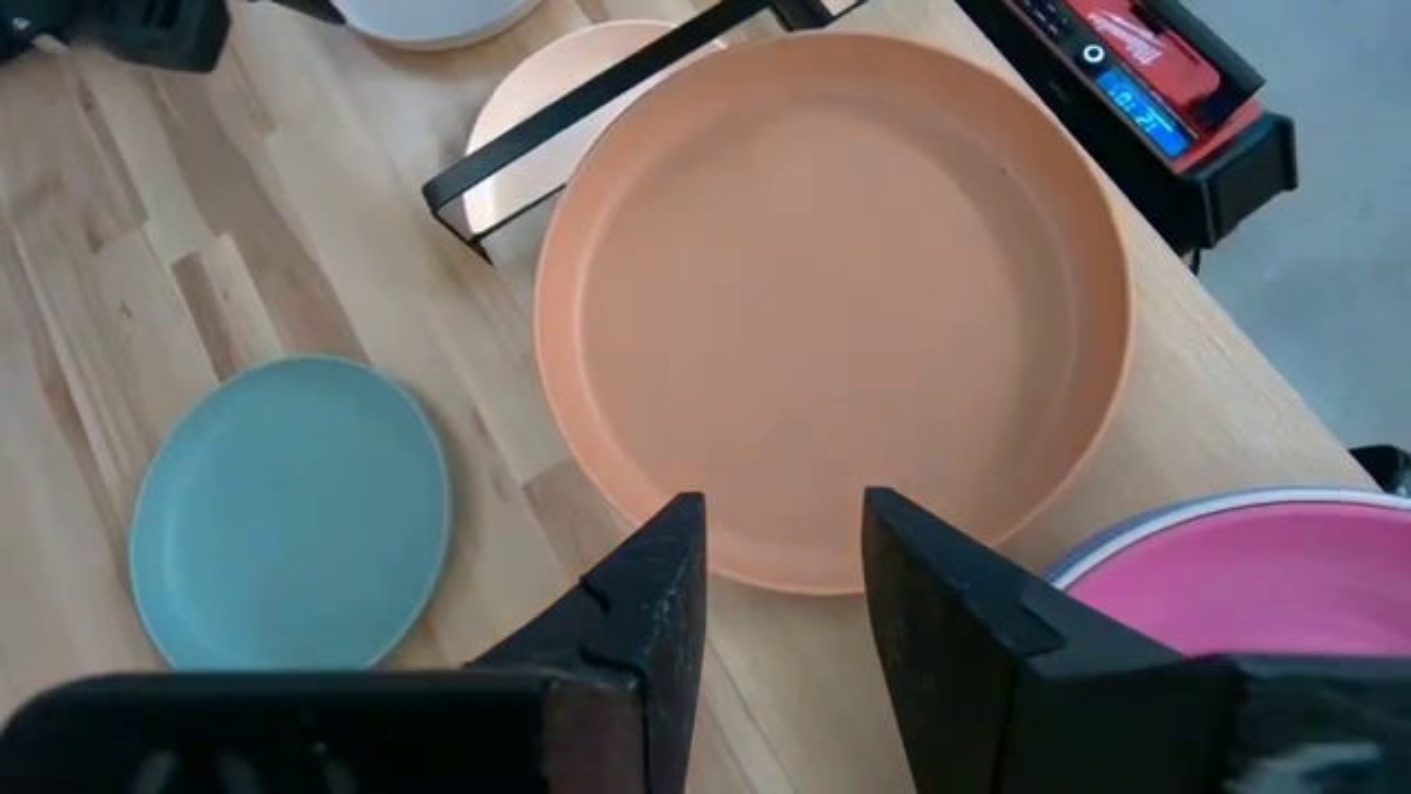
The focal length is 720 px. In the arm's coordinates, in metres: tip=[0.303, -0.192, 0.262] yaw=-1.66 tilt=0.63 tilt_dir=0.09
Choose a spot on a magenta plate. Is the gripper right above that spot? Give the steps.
Magenta plate: at (1257, 578)
Spot straight below the gripper: (806, 555)
Offset right in the image ≈ 0.123 m
Offset up in the image ≈ -0.008 m
Image right, in the arm's axes = (cos(yaw), sin(yaw)) = (cos(-1.66), sin(-1.66)) = (-0.089, -0.996)
Image up, in the arm's axes = (-sin(yaw), cos(yaw)) = (0.996, -0.089)
Move = offset right * image right + offset up * image up = 0.123 * (-0.089, -0.996) + (-0.008) * (0.996, -0.089) = (-0.019, -0.122) m
Goal = tip + move = (0.303, -0.192) + (-0.019, -0.122) = (0.284, -0.314) m
Distance to move = sqrt((-0.019)^2 + (-0.122)^2) = 0.123 m
Lined up (within 0.02 m)? 0.123 >= 0.02, so no
